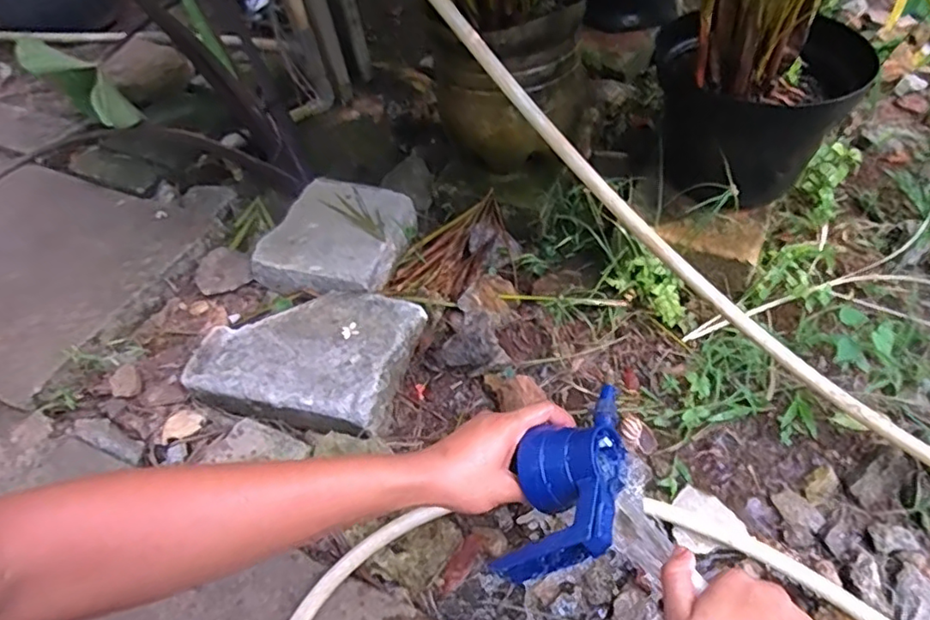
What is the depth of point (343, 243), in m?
0.919
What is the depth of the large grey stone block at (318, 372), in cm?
80.4
